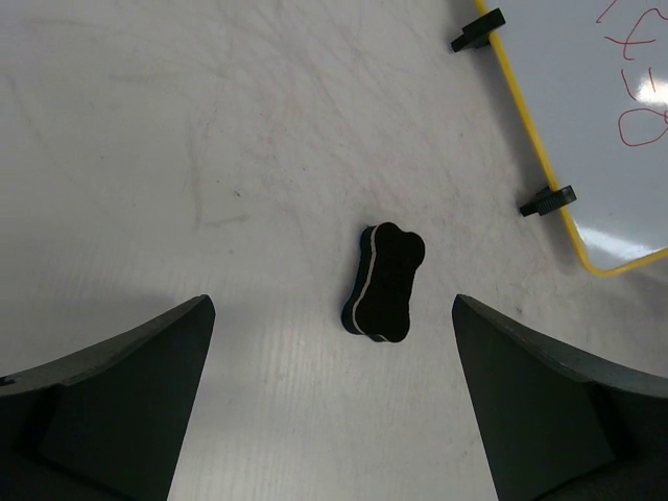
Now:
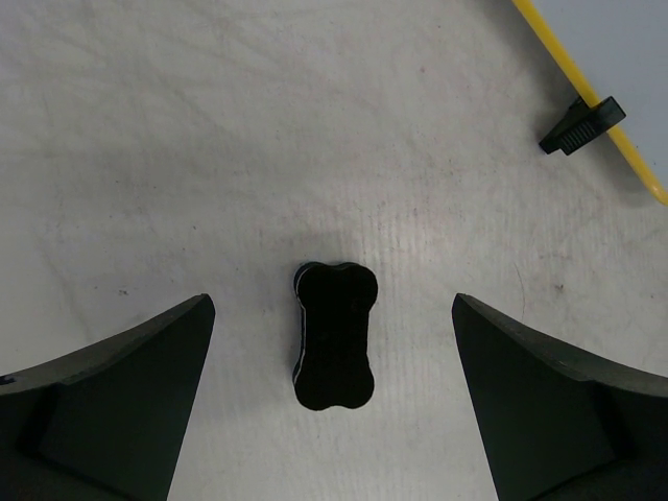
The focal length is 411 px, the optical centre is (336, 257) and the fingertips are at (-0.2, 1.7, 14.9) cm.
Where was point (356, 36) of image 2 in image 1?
[429, 98]
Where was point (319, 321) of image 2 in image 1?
[385, 262]
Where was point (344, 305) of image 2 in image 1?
[402, 258]
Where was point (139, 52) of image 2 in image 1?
[302, 43]
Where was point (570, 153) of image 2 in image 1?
[541, 215]
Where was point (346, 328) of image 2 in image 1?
[400, 275]
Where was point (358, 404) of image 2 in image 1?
[396, 339]
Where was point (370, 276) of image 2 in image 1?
[422, 243]
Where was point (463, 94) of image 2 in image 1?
[481, 160]
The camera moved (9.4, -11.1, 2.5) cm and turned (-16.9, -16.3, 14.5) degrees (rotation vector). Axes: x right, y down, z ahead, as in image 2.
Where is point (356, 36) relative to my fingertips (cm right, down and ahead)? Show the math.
In image 1: (429, 98)
Lens distortion: small
Corrected for the turn = (429, 98) rotated by (16.9, 16.3, -14.5) degrees = (520, -138)
Parallax in y = -138 - 36 = -174 px
Pixels from centre = -138 - 257 = -395 px
Depth = (focal length · move down - pixels from centre · move ahead) / parallax = (411 · (-11.1) - (-395) · 2.5) / (-174) = (-4562.1 - (-987.5)) / (-174) = -3574.6 / (-174) = 20.5 cm
Right of the camera = (x - centre x) · depth / focal length = (356 - 336) · 20.5 / 411 = 1.0 cm
Down from the camera = (y - centre y) · depth / focal length = (36 - 257) · 20.5 / 411 = -11.0 cm
From the fingertips = (right, down, depth) - fingertips = (1.0, -11.0, 20.5) - (-0.2, 1.7, 14.9) = (1.2, -12.7, 5.6) cm
If I closed now, would that point be between the fingertips? no
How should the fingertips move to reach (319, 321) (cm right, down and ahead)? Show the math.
In image 1: (385, 262)
Lens distortion: small
Corrected for the turn = (385, 262) rotated by (16.9, 16.3, -14.5) degrees = (499, 103)
Parallax in y = 103 - 321 = -218 px
Pixels from centre = 103 - 257 = -154 px
Depth = (focal length · move down - pixels from centre · move ahead) / parallax = (411 · (-11.1) - (-154) · 2.5) / (-218) = (-4562.1 - (-385)) / (-218) = -4177.1 / (-218) = 19.2 cm
Right of the camera = (x - centre x) · depth / focal length = (319 - 336) · 19.2 / 411 = -0.8 cm
Down from the camera = (y - centre y) · depth / focal length = (321 - 257) · 19.2 / 411 = 3.0 cm
From the fingertips = (right, down, depth) - fingertips = (-0.8, 3.0, 19.2) - (-0.2, 1.7, 14.9) = (-0.6, 1.3, 4.3) cm
If I closed now, would that point be between the fingertips? no
